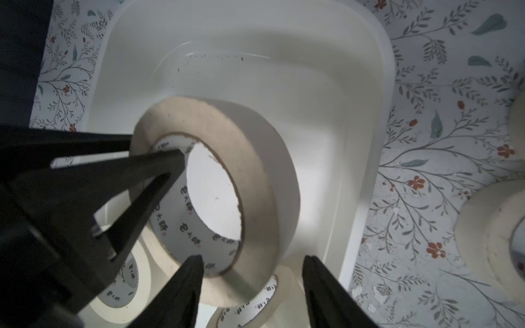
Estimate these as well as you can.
From the fingertips, how would one move along the gripper's axes to arrive at the cream-beige masking-tape roll at x=181, y=122, in inches? Return JSON. Count right and down and forward as positive. -> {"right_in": -1.5, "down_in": -2.4, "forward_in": 1.2}
